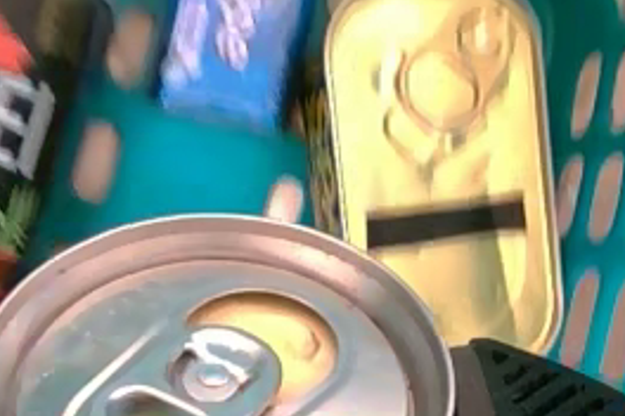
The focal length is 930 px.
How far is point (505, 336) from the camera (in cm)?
23.6
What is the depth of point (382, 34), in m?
0.228
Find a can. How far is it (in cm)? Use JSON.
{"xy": [211, 398], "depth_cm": 10.8}
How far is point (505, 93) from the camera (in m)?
0.233
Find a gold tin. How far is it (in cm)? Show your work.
Position in the image: (427, 131)
Opposite edges: (311, 179), (547, 158)
Size in the image = √((547 - 311)² + (179 - 158)²) = 237 px
Actual size ≈ 6.1 cm
Depth = focal length × actual size / size in the image = 930 × 6.1 / 237 = 23.9 cm
